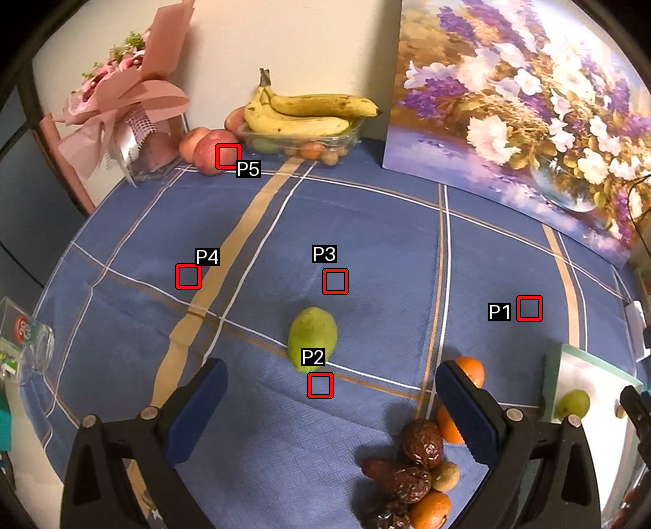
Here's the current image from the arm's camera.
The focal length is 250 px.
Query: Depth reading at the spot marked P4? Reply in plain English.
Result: Relative to the camera, the spot marked P4 sits at a depth of 24.2 centimeters.
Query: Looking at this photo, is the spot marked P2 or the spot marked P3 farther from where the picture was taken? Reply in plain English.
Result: Out of the spot marked P2 and the spot marked P3, the one further from the camera is the spot marked P3.
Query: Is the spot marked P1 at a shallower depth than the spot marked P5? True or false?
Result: true
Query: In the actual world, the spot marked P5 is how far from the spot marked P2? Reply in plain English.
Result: The distance from the spot marked P5 to the spot marked P2 is 34.0 centimeters.
